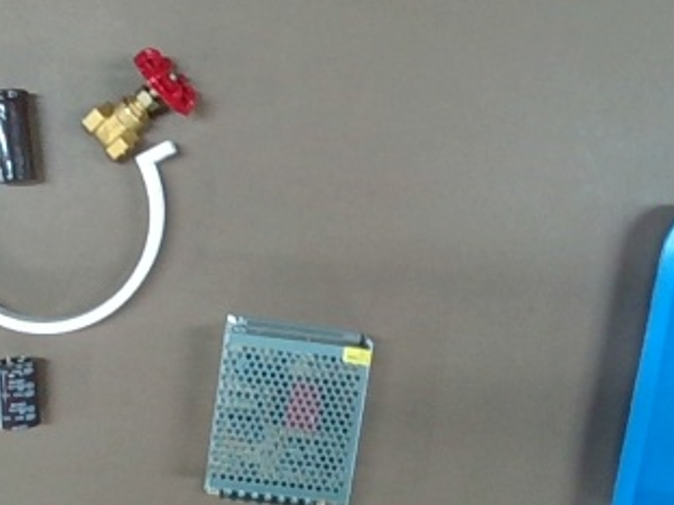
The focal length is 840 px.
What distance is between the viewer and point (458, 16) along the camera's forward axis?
60.0cm

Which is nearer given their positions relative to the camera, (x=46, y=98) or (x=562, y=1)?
(x=46, y=98)

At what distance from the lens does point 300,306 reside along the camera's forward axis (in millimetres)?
601

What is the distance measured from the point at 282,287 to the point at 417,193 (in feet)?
0.379

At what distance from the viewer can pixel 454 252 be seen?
2.011ft

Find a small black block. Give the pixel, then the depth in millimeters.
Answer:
(20, 393), 559 millimeters

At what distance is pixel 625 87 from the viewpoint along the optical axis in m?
0.620

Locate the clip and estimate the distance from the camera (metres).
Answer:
[61, 324], 0.557 metres

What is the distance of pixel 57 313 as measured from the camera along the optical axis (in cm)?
57.8

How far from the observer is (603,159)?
62.2cm

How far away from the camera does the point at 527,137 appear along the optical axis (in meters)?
0.614

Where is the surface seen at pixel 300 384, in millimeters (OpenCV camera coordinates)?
(-26, 90, 568)

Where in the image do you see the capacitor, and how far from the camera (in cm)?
(7, 135), 54.0 cm

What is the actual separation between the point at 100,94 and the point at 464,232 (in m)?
0.274

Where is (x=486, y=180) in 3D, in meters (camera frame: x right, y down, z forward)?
(0.104, -0.050, 0.612)

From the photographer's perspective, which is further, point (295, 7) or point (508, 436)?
point (508, 436)

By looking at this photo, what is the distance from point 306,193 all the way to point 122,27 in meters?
0.172

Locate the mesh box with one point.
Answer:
(291,410)

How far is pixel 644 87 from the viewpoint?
2.041 feet

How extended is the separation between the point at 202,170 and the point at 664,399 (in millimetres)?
376
